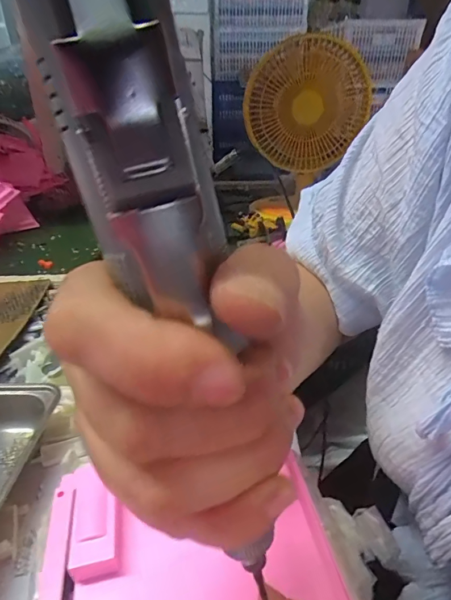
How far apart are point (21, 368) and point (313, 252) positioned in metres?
0.336

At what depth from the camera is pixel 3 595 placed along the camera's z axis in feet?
0.869

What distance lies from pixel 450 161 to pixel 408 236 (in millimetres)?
47

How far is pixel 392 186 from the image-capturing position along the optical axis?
0.259 m

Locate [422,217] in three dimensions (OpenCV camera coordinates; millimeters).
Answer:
(117, -49, 243)

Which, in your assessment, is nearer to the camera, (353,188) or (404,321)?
(404,321)

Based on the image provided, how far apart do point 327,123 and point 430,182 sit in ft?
1.902

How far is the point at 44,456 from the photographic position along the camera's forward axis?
13.97 inches

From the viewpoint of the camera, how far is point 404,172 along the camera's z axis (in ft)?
0.824

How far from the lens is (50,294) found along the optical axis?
57.6 cm

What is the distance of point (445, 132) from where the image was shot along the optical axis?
8.71 inches

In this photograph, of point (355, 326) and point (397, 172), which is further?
point (355, 326)

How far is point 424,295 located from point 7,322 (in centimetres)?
45.3

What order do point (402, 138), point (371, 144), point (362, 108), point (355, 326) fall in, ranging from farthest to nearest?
1. point (362, 108)
2. point (355, 326)
3. point (371, 144)
4. point (402, 138)

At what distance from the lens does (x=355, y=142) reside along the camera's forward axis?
301mm

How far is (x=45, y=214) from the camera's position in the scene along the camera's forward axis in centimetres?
102.6

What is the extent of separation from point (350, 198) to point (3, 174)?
1.056m

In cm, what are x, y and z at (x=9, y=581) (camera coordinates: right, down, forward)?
(-14.3, 18.6, 27.2)

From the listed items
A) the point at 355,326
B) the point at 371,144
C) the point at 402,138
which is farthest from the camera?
the point at 355,326

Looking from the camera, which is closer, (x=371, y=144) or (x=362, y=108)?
(x=371, y=144)

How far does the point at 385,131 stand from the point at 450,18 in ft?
0.214

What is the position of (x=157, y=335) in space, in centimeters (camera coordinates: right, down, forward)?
(-1.5, 0.8, 8.8)

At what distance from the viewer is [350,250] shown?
298mm
